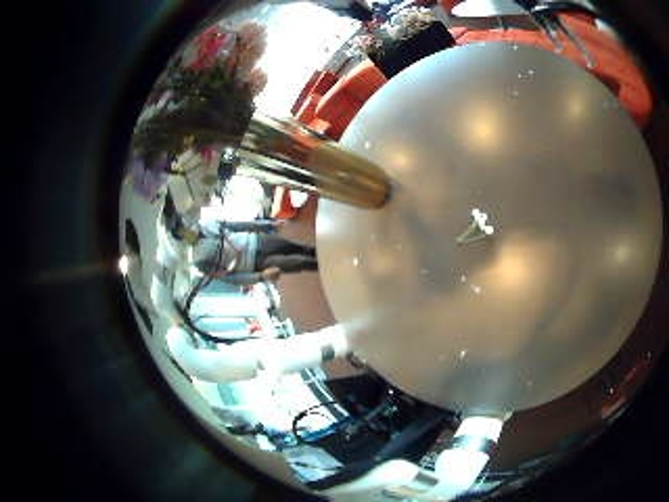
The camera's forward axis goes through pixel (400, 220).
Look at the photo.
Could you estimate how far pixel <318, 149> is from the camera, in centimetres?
It's 20.5 centimetres away.

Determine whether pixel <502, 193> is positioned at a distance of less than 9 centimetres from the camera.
nope

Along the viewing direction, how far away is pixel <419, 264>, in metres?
0.274 metres or so.

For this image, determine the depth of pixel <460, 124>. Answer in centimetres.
Estimated at 25.4 centimetres.

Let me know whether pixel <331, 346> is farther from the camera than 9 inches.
yep

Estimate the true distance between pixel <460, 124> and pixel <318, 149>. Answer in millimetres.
About 251 millimetres apart.

